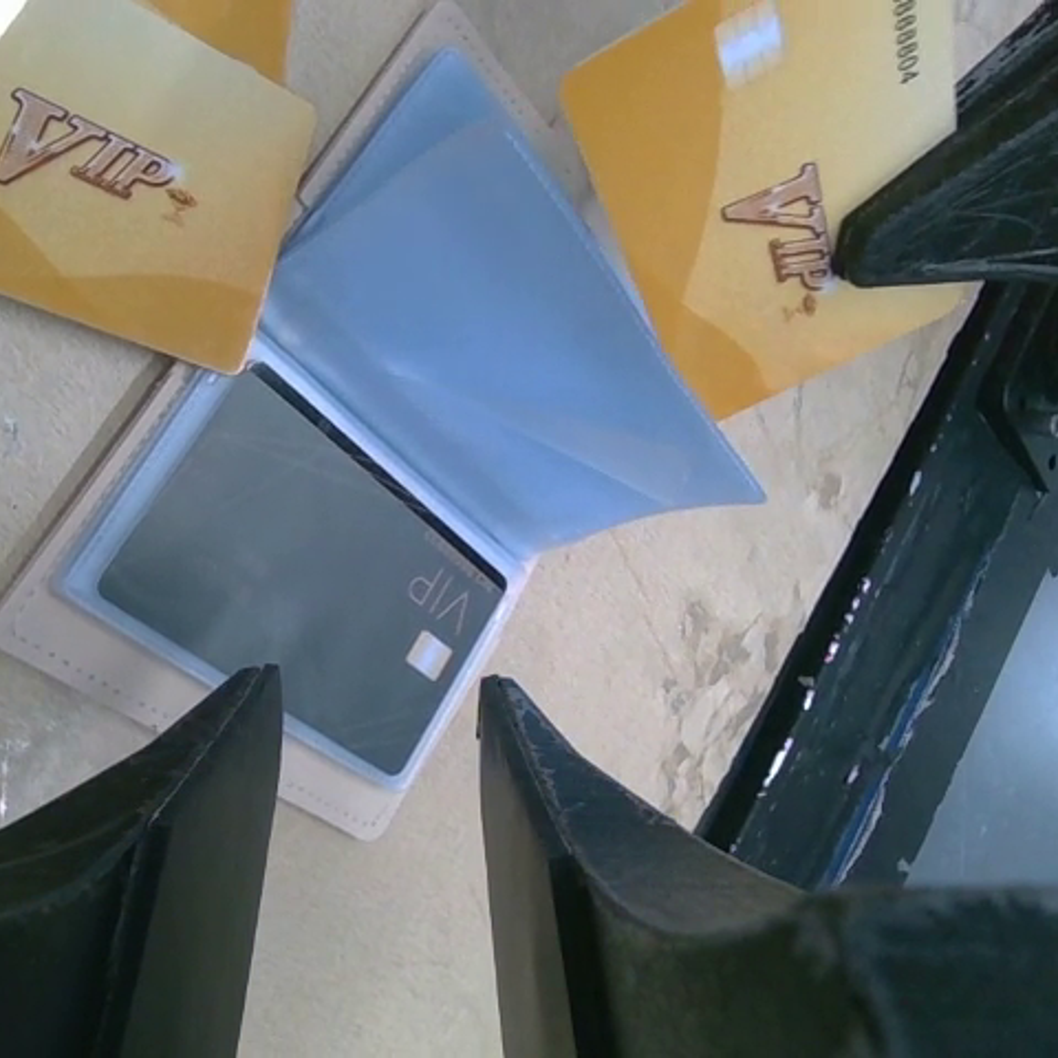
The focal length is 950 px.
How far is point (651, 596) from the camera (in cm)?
27.3
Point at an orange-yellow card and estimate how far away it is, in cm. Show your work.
Position in the image: (754, 111)
Edges: (620, 244), (953, 108)
Size in the image = sqrt((953 - 620)^2 + (244 - 108)^2) = 360 px
Actual size ≈ 5.4 cm
Distance from the camera = focal length * actual size / size in the image = 950 * 5.4 / 360 = 14.2 cm
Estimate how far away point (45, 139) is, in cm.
15.3
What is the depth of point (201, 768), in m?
0.10
